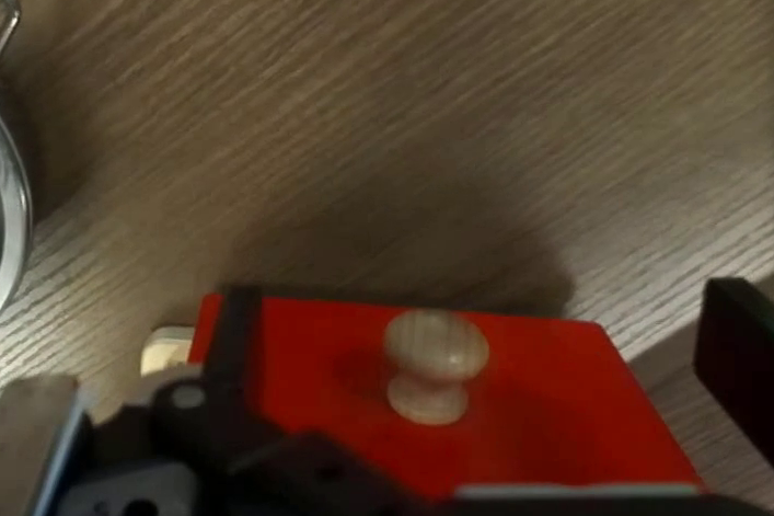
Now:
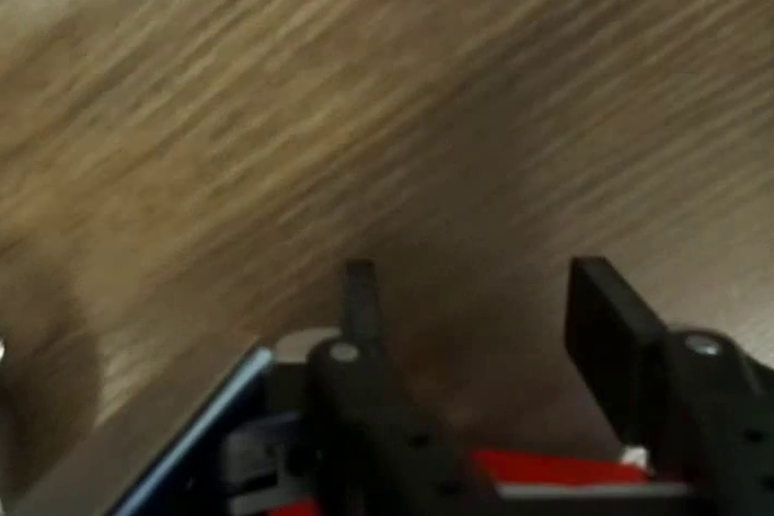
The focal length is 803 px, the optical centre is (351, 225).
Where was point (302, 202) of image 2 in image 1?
out of view
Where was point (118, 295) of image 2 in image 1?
out of view
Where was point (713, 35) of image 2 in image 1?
out of view
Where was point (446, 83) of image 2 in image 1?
out of view
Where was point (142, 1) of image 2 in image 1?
out of view
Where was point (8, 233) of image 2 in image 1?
out of view
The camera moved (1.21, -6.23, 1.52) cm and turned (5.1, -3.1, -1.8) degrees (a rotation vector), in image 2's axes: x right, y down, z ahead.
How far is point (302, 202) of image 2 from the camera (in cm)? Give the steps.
Same point in image 1: out of view, so can't triangulate
Depth by eye ≈ 19.0 cm
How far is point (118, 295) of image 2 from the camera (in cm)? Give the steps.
Same point in image 1: out of view, so can't triangulate
Depth by eye ≈ 20.1 cm
